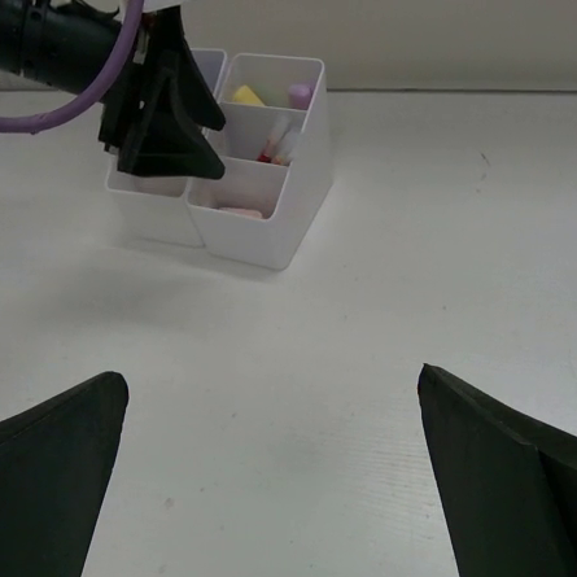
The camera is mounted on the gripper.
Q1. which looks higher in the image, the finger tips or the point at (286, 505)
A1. the finger tips

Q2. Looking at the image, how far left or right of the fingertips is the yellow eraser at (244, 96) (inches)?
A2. left 1.4 inches

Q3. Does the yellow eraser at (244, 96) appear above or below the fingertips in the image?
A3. above

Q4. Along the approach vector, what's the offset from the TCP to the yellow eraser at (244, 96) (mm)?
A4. 389 millimetres

